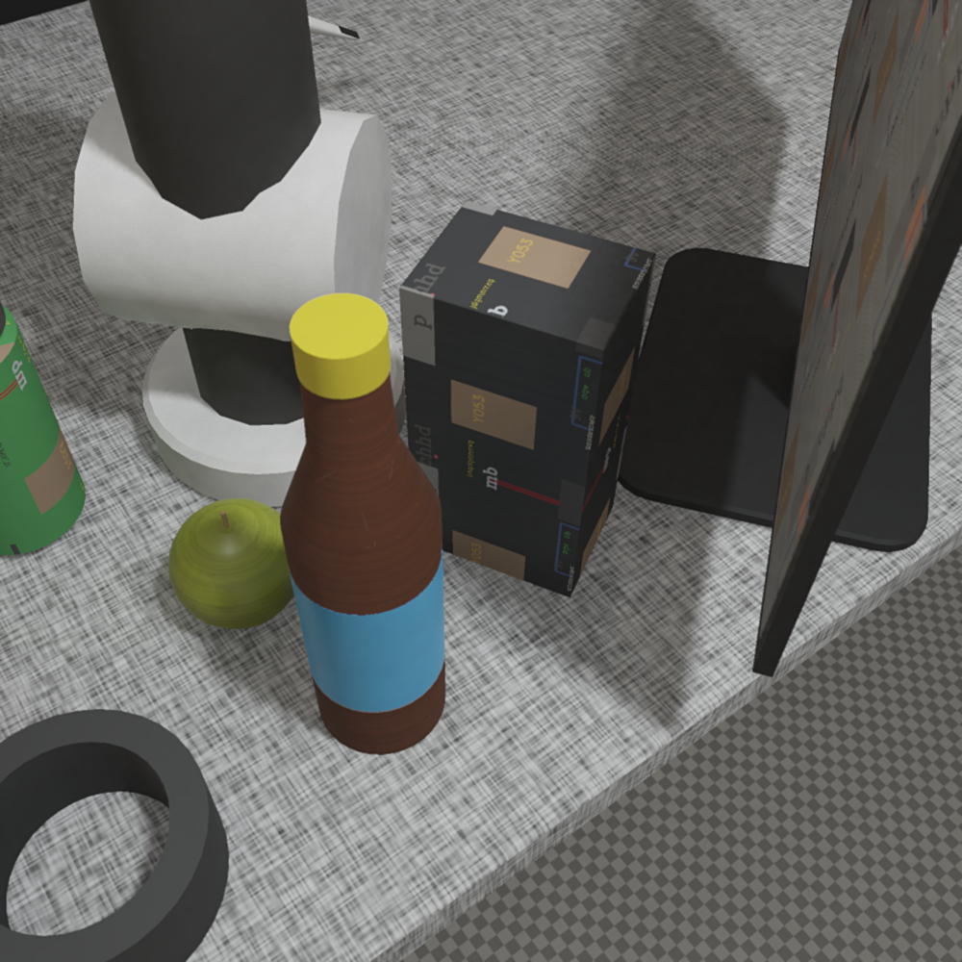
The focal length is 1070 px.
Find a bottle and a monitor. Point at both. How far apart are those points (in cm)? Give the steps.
Bottle: at (363, 537), depth ≈ 37.1 cm
Monitor: at (847, 335), depth ≈ 36.3 cm
Gap across the image ≈ 17.9 cm
Depth gap = 37.1 − 36.3 = 0.8 cm
Distance = √(gap across the image² + depth gap²) = √(17.9² + 0.8²) = 17.9 cm
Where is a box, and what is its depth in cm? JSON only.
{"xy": [522, 386], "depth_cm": 44.5}
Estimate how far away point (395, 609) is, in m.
0.400
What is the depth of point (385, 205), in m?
0.545
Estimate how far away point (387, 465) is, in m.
0.363
